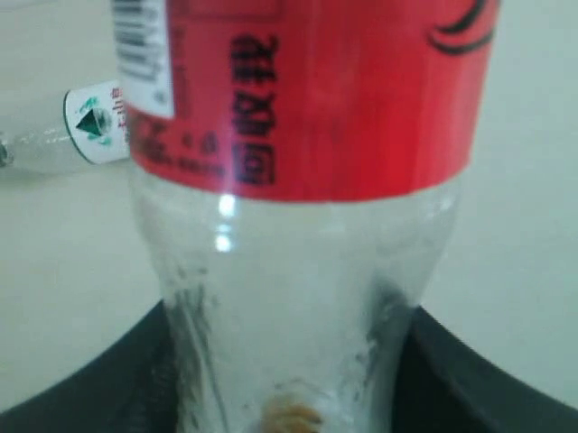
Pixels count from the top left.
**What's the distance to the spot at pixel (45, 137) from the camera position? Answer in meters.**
Approximately 0.365 m

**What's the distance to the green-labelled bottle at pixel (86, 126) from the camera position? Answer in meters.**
Approximately 0.333 m

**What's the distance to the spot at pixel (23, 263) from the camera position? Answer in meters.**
Approximately 0.365 m

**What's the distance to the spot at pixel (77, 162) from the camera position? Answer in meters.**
Approximately 0.369 m

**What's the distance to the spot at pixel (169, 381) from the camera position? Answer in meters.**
Approximately 0.089 m

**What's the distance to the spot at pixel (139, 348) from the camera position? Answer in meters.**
Approximately 0.083 m

